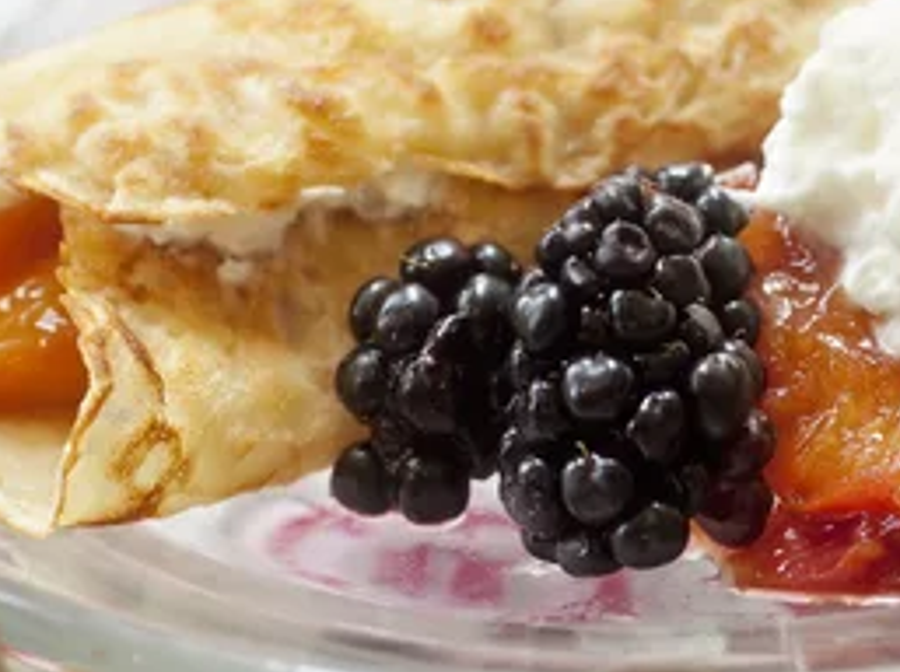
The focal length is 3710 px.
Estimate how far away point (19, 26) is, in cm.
35.9
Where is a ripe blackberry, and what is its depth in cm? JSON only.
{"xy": [635, 379], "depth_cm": 28.1}
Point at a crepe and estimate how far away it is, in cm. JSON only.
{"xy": [530, 61], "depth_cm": 31.0}
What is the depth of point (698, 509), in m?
0.285
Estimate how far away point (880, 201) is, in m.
0.291
